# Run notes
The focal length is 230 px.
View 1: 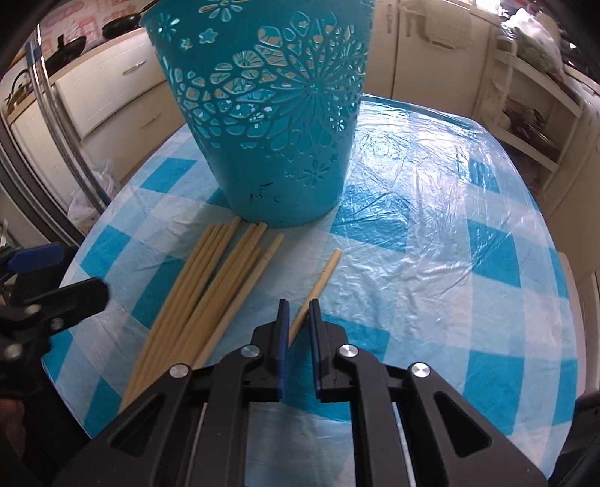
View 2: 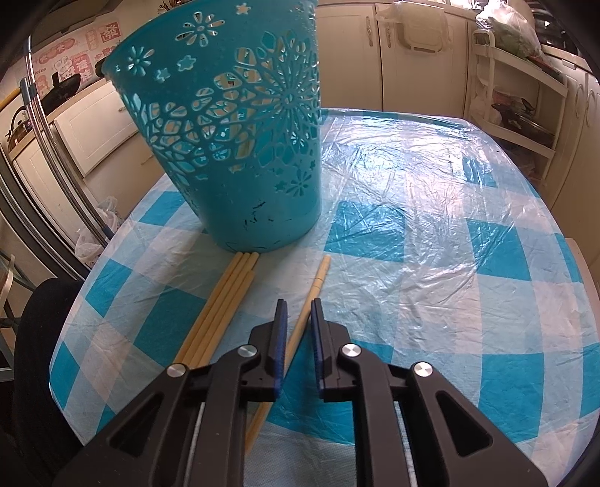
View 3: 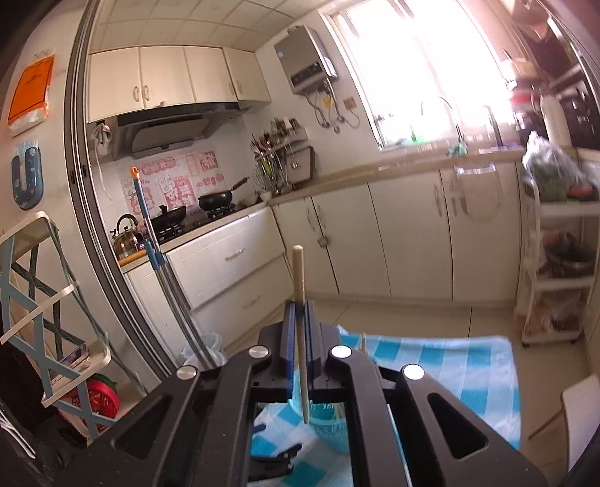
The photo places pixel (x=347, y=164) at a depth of 1.65m.
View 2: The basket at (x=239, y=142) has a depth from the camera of 0.10m.
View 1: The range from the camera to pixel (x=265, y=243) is 0.17m.
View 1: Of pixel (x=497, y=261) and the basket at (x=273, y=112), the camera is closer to the basket at (x=273, y=112).
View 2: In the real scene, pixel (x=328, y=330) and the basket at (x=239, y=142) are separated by 0.10m, point to point.
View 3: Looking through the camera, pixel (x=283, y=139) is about 1.77m away.
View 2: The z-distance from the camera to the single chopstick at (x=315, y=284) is 0.14m.
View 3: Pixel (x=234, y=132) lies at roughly 1.97m from the camera.
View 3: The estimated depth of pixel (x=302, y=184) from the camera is 1.82m.
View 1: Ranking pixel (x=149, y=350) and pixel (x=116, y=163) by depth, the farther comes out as pixel (x=116, y=163).
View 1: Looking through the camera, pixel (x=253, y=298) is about 0.14m away.
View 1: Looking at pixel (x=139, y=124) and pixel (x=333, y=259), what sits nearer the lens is pixel (x=333, y=259).
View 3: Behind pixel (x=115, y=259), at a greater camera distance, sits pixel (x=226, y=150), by 1.53m.
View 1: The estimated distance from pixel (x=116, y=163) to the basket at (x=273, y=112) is 1.23m.
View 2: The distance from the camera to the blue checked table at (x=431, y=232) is 0.16m.
